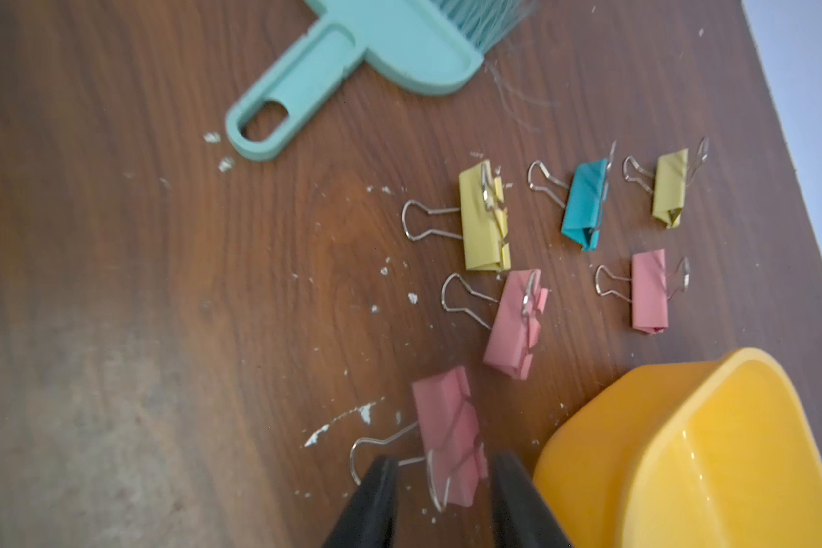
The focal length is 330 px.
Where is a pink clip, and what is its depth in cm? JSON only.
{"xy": [515, 333], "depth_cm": 17.8}
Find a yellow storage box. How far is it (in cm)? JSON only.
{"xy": [681, 481], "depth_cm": 23.4}
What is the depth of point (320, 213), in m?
0.163
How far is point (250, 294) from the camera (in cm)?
14.3
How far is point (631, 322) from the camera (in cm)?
24.9
